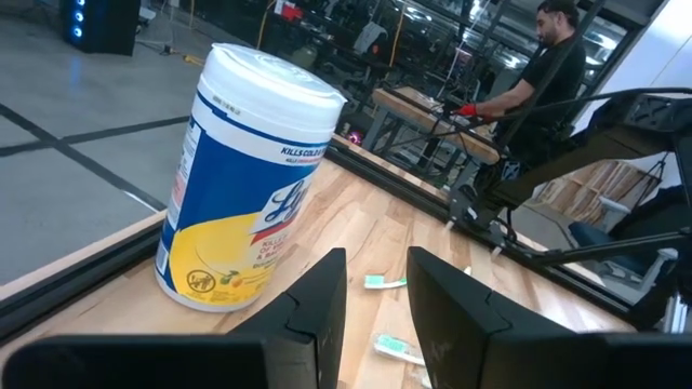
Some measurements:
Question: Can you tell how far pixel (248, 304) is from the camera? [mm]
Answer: 342 mm

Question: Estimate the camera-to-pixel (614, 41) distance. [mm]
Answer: 3510 mm

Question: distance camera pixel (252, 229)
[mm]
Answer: 281 mm

